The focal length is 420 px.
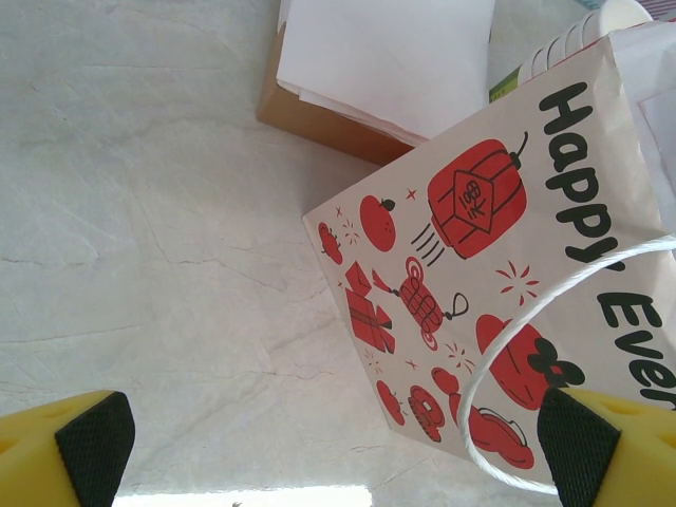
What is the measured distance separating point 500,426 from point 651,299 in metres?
0.131

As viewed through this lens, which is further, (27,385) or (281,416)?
(281,416)

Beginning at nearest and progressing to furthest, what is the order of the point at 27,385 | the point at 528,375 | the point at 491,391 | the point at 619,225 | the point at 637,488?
1. the point at 637,488
2. the point at 619,225
3. the point at 528,375
4. the point at 491,391
5. the point at 27,385

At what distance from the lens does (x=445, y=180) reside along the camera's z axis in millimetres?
202

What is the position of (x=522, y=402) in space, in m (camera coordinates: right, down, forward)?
(0.097, 0.075, 0.210)

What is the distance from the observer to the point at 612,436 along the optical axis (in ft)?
0.228

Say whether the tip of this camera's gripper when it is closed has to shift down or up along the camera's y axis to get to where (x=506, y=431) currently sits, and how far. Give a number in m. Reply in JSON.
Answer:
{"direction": "down", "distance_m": 0.065}

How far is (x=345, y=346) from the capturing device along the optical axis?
0.365m

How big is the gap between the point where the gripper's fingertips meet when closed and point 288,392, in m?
0.259

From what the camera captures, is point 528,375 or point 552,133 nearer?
point 552,133

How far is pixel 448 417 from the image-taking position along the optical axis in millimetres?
280

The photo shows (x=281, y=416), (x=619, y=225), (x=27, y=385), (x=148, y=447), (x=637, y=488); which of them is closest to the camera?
(x=637, y=488)

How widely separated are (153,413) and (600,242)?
0.291 meters

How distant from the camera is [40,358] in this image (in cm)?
27.0

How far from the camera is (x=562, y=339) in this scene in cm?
17.0

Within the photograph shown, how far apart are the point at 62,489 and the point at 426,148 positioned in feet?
0.631

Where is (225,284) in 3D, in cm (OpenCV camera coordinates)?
(-8.4, 2.4, 32.9)

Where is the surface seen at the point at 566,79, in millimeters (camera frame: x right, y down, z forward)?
(80, -60, 141)

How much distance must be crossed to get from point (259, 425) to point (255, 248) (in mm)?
140

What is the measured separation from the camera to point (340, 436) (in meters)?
0.350

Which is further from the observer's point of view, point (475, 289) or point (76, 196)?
point (76, 196)

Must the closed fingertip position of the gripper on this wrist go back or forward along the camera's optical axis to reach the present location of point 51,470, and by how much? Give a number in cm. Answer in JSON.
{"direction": "back", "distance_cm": 2.5}

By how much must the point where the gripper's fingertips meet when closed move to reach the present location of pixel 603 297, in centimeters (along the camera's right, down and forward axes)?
(9.7, -2.0, 5.6)

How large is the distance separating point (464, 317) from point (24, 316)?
0.908 feet

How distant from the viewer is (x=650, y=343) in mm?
141

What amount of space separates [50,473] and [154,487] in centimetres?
26.4

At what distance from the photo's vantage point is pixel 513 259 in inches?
6.98
